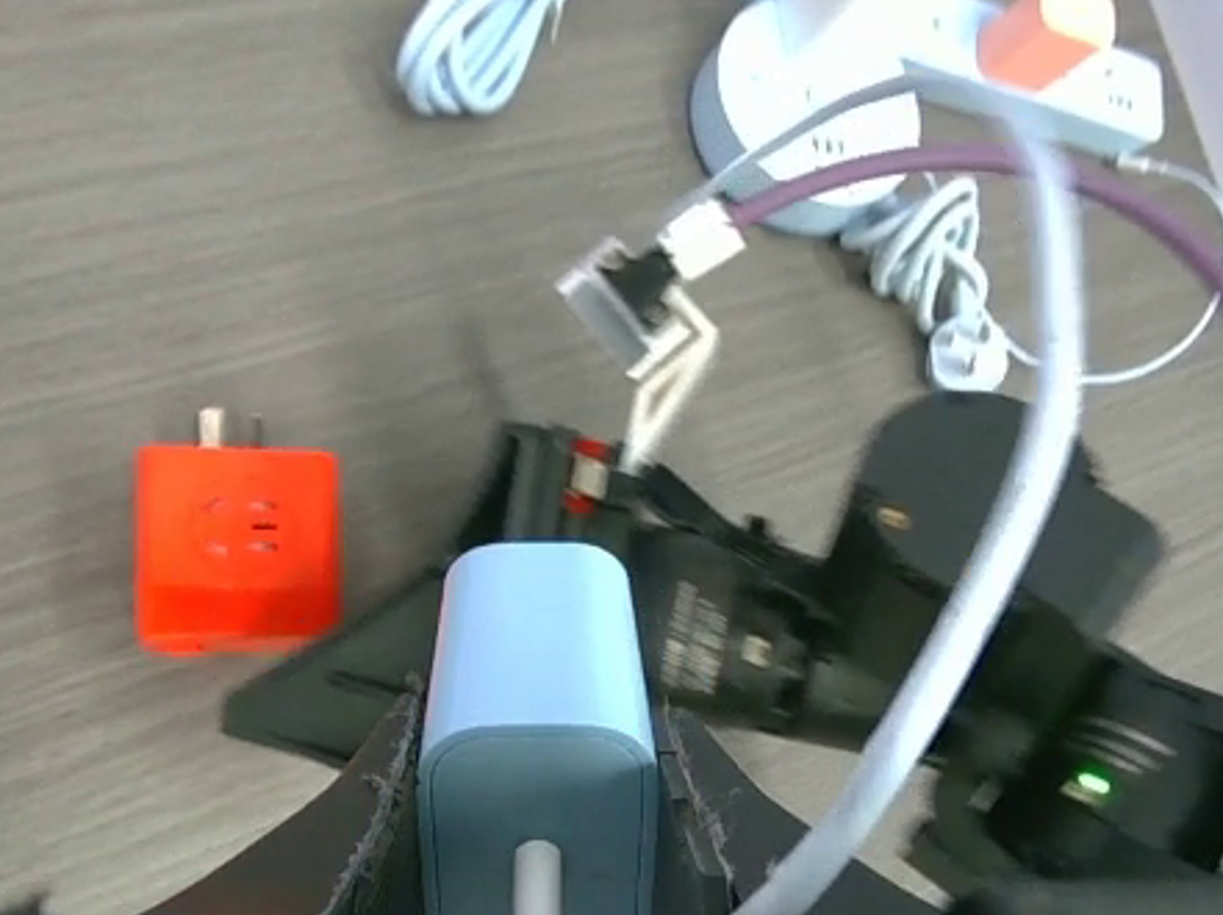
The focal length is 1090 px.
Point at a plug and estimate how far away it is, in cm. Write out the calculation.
Pixel: (234, 522)
Edge pixels: (238, 445), (238, 650)
Size in the image = 650 - 445 = 205 px
Real size ~ 6.3 cm
Distance from the camera = focal length * real size / size in the image = 1090 * 6.3 / 205 = 33.5 cm
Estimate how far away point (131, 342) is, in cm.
38.3
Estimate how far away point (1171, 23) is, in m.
0.63
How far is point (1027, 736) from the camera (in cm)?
27.1
